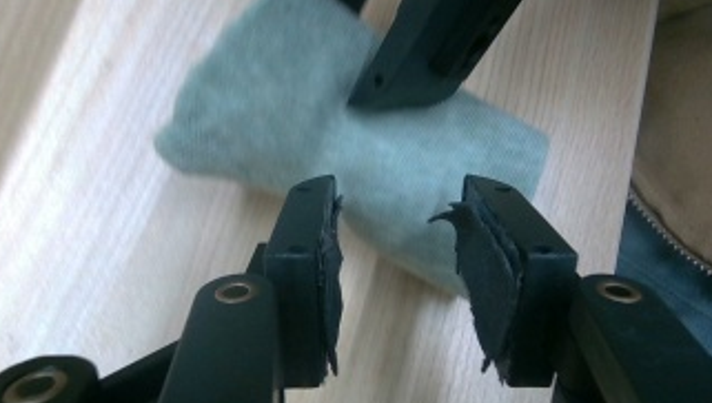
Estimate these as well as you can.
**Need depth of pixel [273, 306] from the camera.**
6.9cm

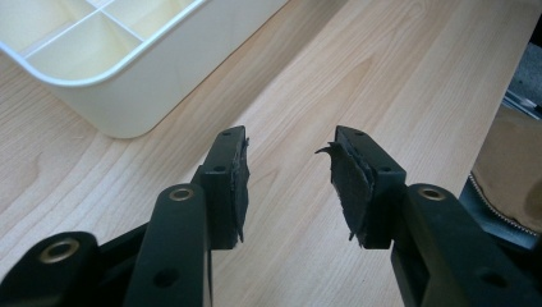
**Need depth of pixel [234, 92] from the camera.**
22.5cm

